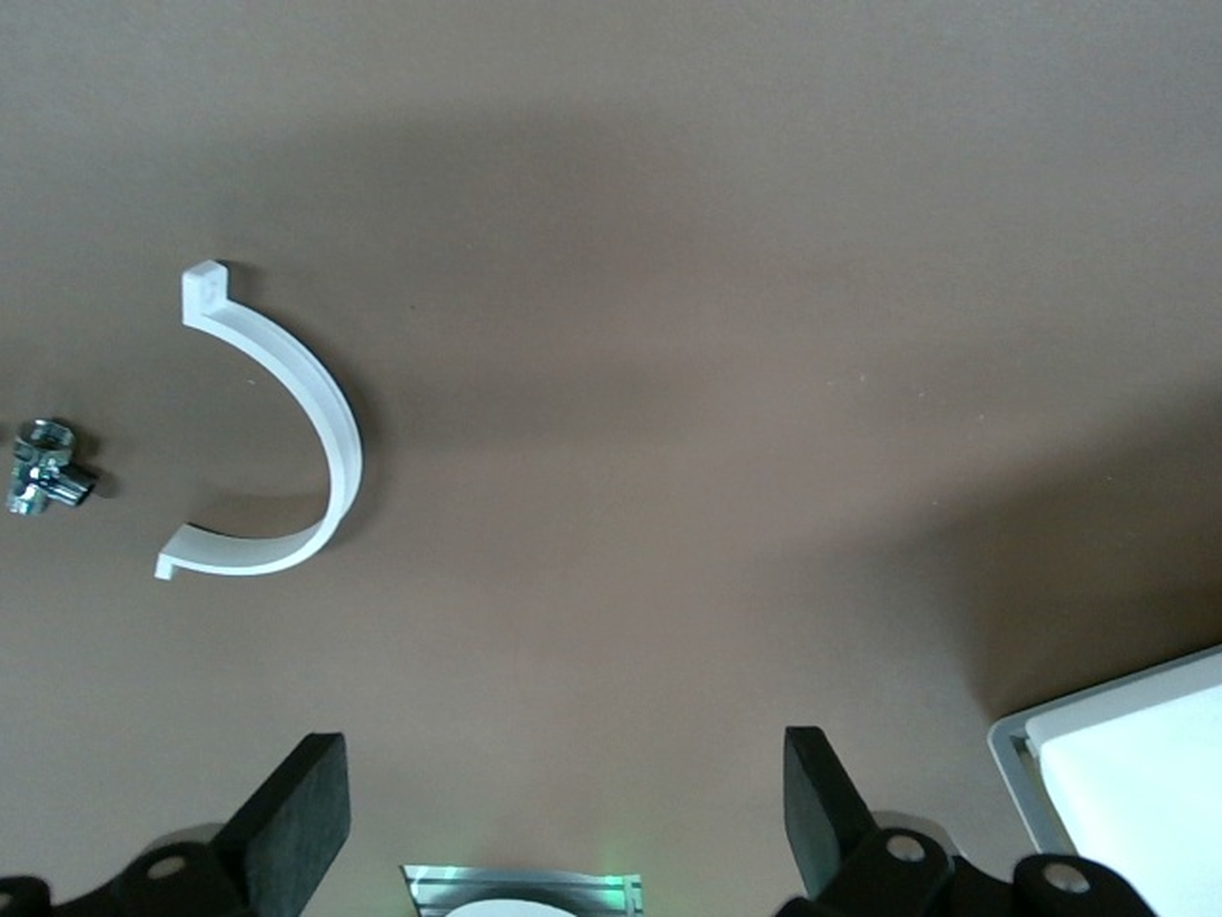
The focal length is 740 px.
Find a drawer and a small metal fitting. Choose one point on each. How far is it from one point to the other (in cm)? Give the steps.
Drawer: pixel (1127, 765), depth ≈ 42.5 cm
Small metal fitting: pixel (48, 469), depth ≈ 40.0 cm
Gap across the image ≈ 63.0 cm
Depth gap = 42.5 − 40.0 = 2.5 cm
Total distance = √(gap across the image² + depth gap²) = √(63.0² + 2.5²) = 63.0 cm
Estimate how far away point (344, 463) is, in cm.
38.0
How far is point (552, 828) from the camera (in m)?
0.557
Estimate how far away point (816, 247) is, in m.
0.324
